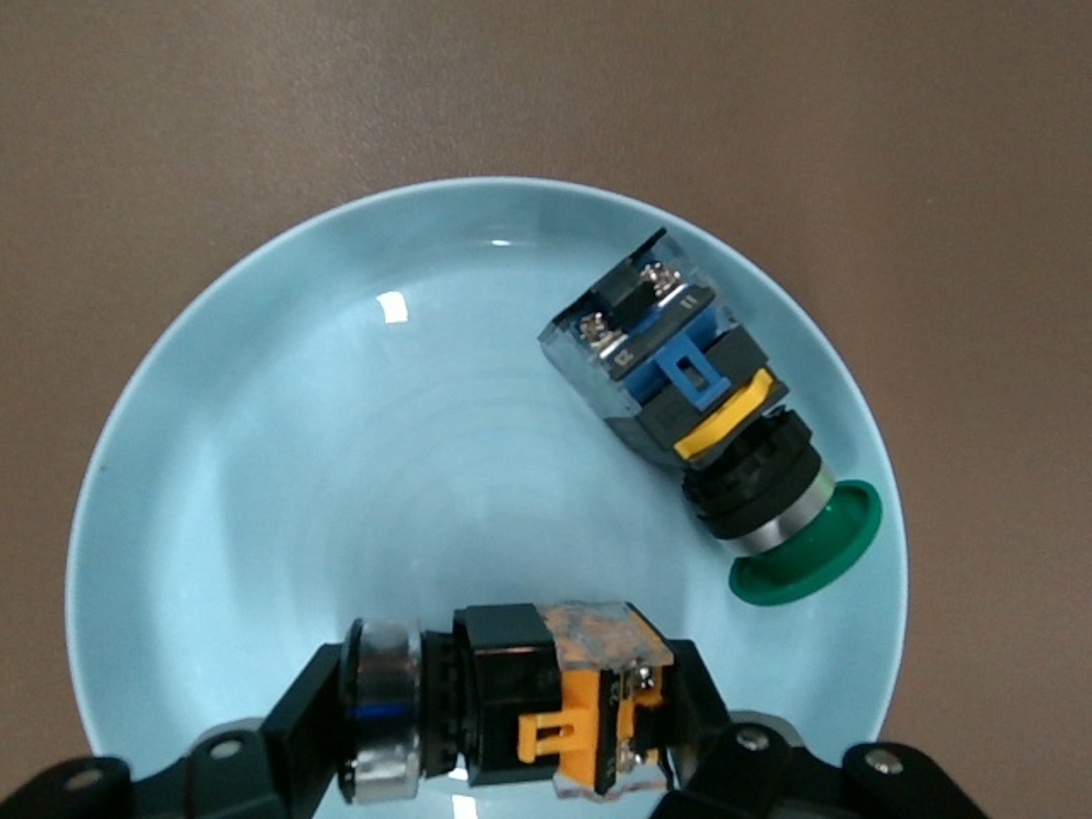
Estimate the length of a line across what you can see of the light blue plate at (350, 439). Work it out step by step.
Physical size ≈ 17.4 cm
Edges: (84, 483), (887, 463)
Size in pixels = √((887 − 84)² + (483 − 463)²) = 803 px
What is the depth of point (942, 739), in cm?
17.8
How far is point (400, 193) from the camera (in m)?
0.138
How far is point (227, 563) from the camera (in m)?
0.157
